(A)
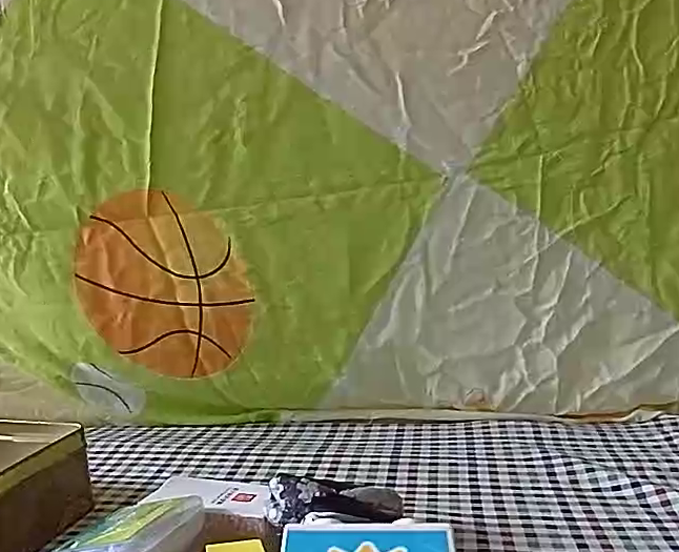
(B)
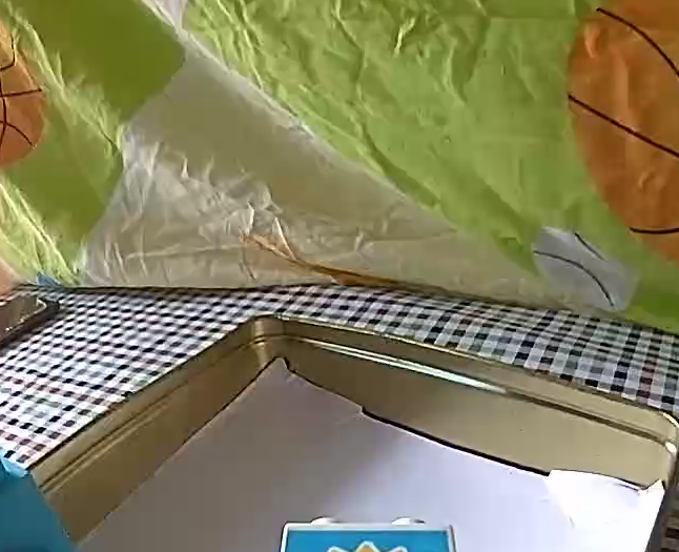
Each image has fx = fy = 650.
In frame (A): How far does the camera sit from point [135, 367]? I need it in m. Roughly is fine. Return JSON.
{"value_m": 0.53}
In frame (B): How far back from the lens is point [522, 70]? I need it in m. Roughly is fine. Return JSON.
{"value_m": 0.32}
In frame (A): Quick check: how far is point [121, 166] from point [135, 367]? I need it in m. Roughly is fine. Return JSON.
{"value_m": 0.17}
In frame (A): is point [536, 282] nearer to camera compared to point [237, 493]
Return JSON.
{"value": false}
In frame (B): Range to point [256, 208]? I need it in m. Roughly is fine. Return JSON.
{"value_m": 0.44}
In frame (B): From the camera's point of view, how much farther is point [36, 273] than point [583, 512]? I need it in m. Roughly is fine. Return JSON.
{"value_m": 0.31}
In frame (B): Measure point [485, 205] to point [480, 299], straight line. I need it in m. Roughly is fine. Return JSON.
{"value_m": 0.07}
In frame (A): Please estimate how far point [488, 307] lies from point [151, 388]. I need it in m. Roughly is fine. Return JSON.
{"value_m": 0.29}
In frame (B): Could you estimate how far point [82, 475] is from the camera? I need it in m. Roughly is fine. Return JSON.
{"value_m": 0.23}
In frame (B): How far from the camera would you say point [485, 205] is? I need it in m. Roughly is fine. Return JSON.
{"value_m": 0.37}
